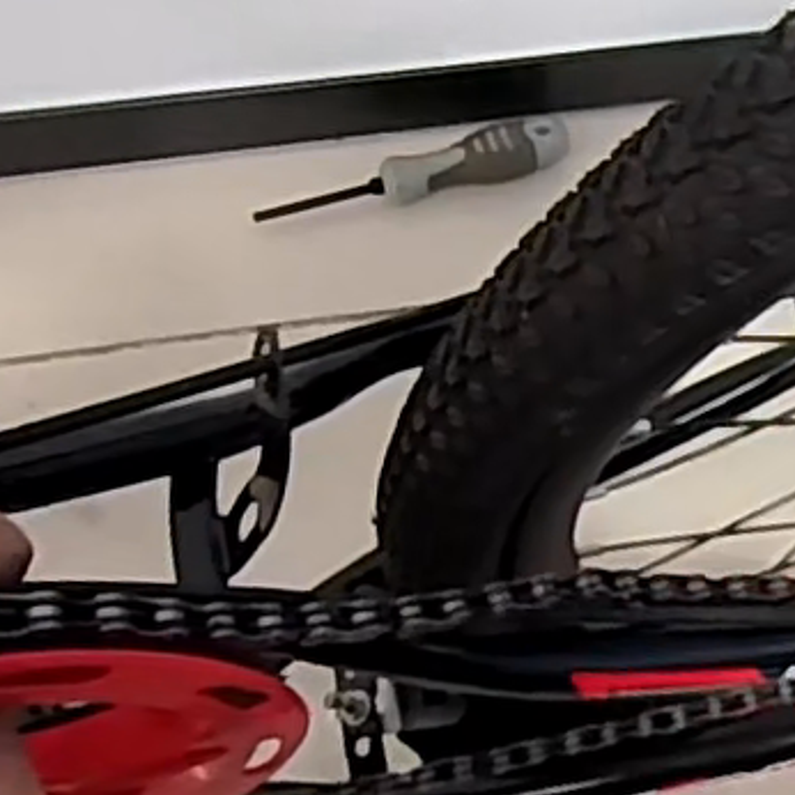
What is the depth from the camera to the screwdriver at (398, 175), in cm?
77.5
